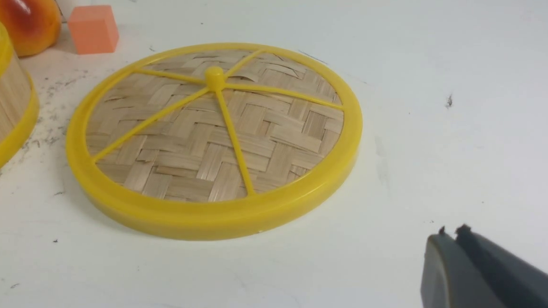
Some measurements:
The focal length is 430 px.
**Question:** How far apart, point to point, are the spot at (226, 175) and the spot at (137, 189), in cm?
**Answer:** Roughly 5.9 centimetres

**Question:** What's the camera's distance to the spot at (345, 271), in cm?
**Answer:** Roughly 25.7 centimetres

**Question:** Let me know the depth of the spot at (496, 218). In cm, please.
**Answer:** Roughly 28.4 centimetres

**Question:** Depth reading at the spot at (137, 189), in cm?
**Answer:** Roughly 28.3 centimetres

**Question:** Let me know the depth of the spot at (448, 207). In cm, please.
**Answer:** Roughly 29.2 centimetres

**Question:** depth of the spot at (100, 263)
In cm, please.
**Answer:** Roughly 26.6 centimetres

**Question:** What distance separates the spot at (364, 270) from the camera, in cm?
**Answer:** Roughly 25.7 centimetres

